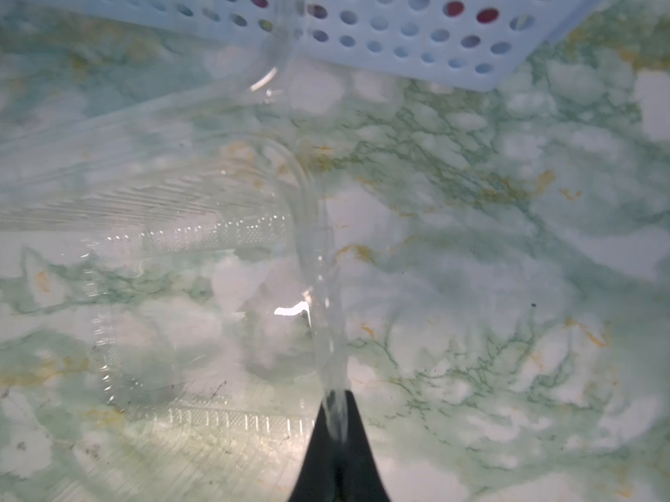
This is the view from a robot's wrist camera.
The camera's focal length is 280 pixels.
Find out if the surface at (x=464, y=125) is farther than 5 in from the camera
Answer yes or no.
Yes.

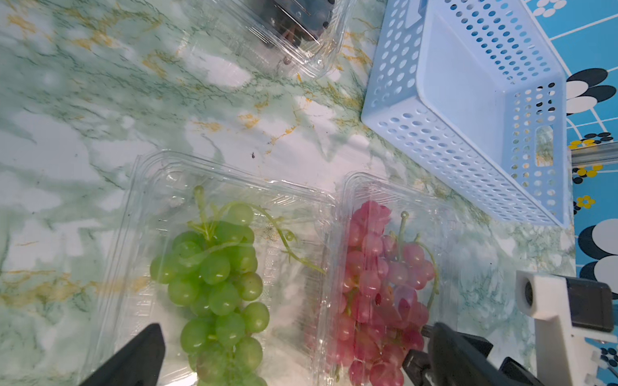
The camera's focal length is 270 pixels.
Find out if the surface at (x=335, y=103) is farther than 6 in from the camera
Answer yes or no.
Yes.

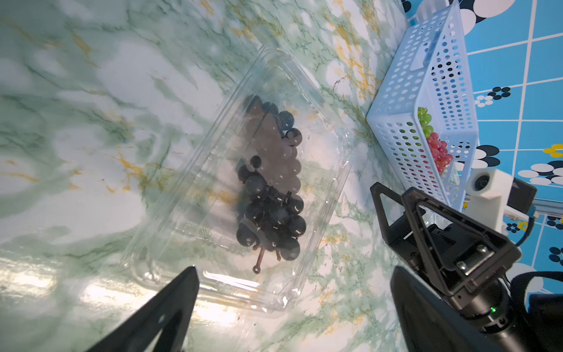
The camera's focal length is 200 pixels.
Find out if the surface at (x=477, y=165) is farther than 13 in from the camera
Answer yes or no.
Yes.

